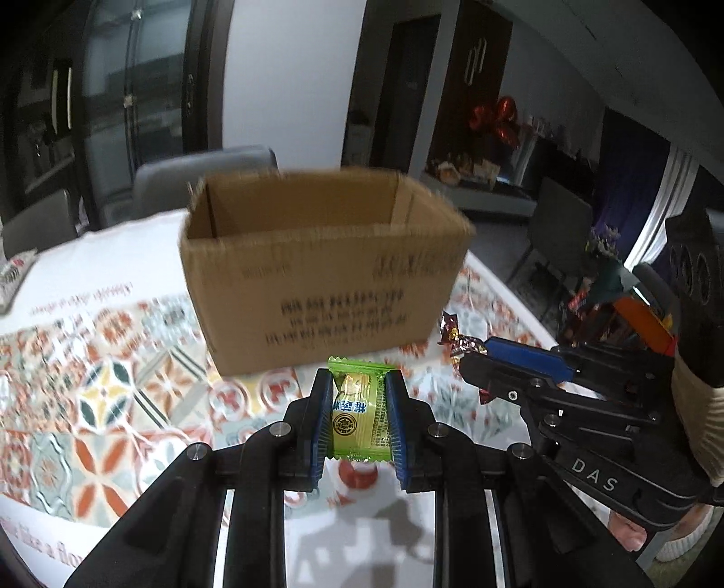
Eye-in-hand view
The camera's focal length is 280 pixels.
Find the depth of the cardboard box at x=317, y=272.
0.193m, roughly.
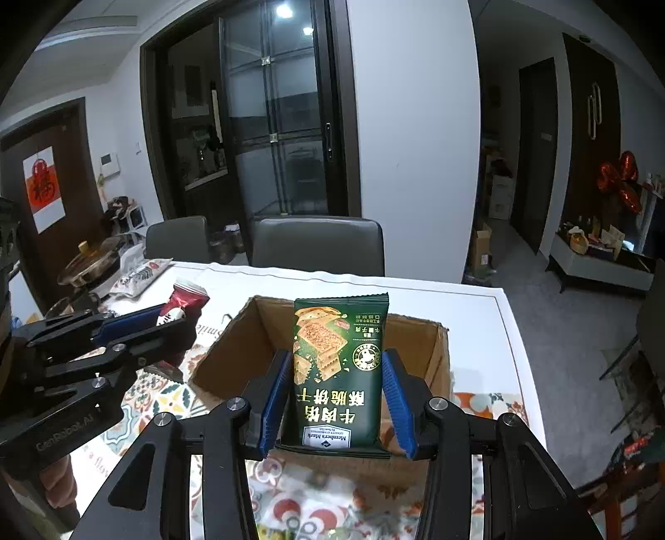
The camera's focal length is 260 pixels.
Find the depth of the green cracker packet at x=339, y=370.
0.114m, roughly.
